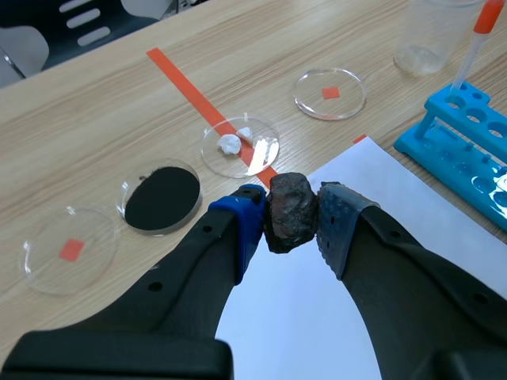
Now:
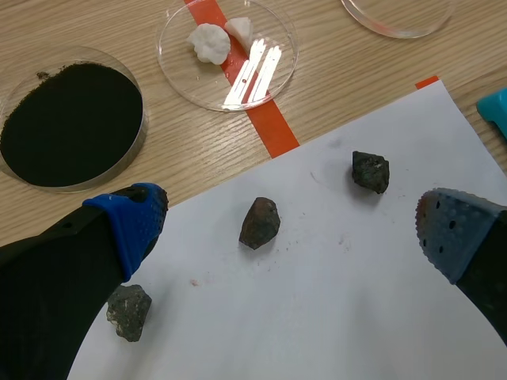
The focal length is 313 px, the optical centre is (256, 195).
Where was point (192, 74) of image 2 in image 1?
[222, 161]
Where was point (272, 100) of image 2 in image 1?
[269, 166]
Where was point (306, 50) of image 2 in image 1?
[284, 136]
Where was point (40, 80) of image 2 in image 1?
[141, 180]
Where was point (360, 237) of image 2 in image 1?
hidden
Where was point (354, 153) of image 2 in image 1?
[320, 183]
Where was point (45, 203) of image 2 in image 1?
[152, 242]
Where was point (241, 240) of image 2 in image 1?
[265, 242]
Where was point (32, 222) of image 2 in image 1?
[147, 253]
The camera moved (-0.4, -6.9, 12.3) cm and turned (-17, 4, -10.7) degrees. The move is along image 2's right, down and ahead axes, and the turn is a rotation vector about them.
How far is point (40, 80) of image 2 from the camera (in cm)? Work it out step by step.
In image 1: (141, 180)
Lens distortion: small
With the camera's turn undone = (141, 180) rotated by (17, -4, 10.7) degrees = (121, 55)
Shift in x = 121 − 40 = 81 px
Pixels from centre = 121 − 256 = -135 px
Depth = (focal length × move right − pixels from centre × move ahead) ÷ shift = (313 × (-0.4) − (-135) × 12.3) ÷ 81 = (-125.2 − (-1660.5)) ÷ 81 = 1535.3 ÷ 81 = 19.0 cm
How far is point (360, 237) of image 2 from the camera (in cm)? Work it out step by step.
In image 1: hidden, so can't triangulate
Depth by eye ≈ 18.4 cm
